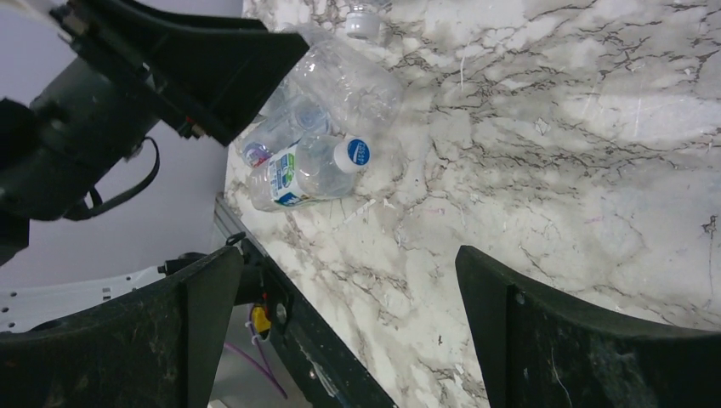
Query: From the wrist camera view, how far is the bottle @ x=306, y=176 from the fingertips, in centimetres? No need to be exact.
Result: 22 centimetres
Query: Please tell me the depth of the white cap @ x=351, y=153 as seen from the camera. I need it in centimetres. No need to be exact.
Result: 33 centimetres
Query: Follow the gripper's pointing line: does it get within 4.3 centimetres of the white cap @ x=351, y=153? (Y/N)
Result: N
